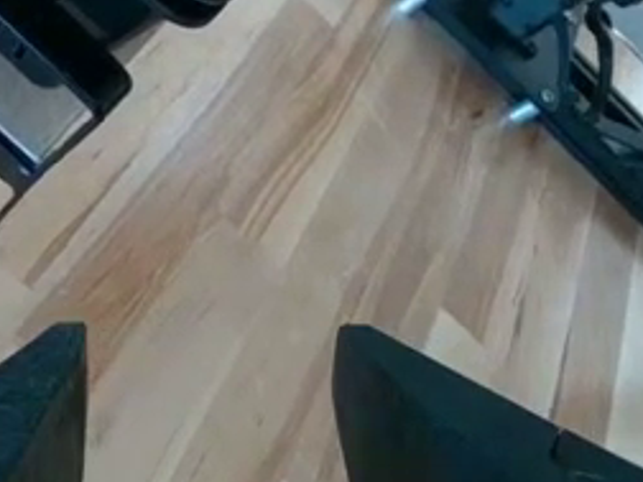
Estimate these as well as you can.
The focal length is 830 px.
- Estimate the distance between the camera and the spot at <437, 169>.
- 0.515 m
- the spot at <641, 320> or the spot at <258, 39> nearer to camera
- the spot at <258, 39>
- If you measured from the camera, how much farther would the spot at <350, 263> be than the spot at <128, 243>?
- 0.086 m
